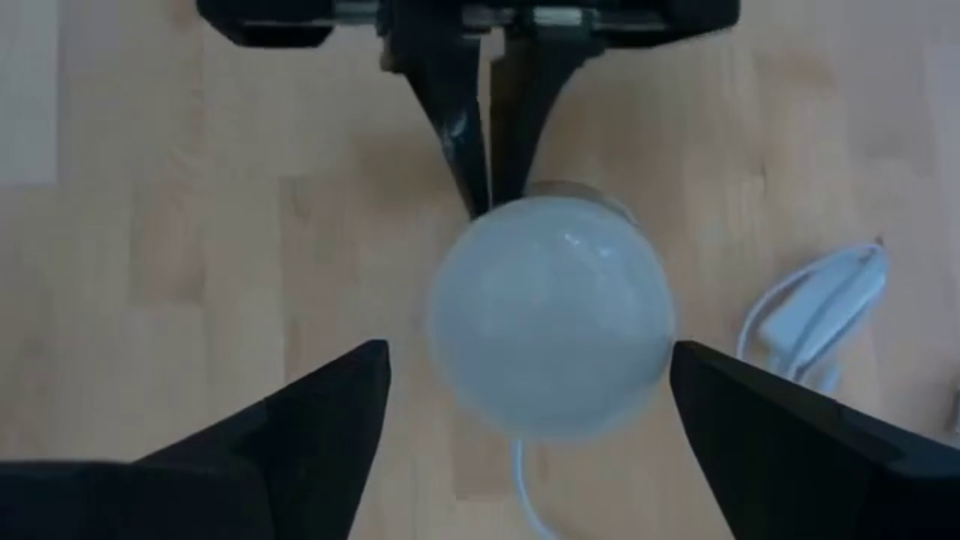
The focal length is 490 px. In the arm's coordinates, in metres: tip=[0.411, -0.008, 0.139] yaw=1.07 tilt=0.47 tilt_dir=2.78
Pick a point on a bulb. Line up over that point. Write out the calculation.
Bulb: pixel (548, 315)
Going straight down, the gripper lands at: (531, 356)
Offset right in the image ≈ 0.004 m
Offset up in the image ≈ 0.009 m
Image right, in the arm's axes = (cos(yaw), sin(yaw)) = (cos(1.07), sin(1.07)) = (0.480, 0.877)
Image up, in the arm's axes = (-sin(yaw), cos(yaw)) = (-0.877, 0.480)
Move = offset right × image right + offset up × image up = 0.004 × (0.480, 0.877) + 0.009 × (-0.877, 0.480) = (-0.006, 0.008) m
New position = tip + move = (0.411, -0.008) + (-0.006, 0.008) = (0.405, 0.000) m
Length of the move = √((-0.006)² + 0.008²) = 0.010 m
Lined up already (within 0.02 m)? 0.010 < 0.02, so yes
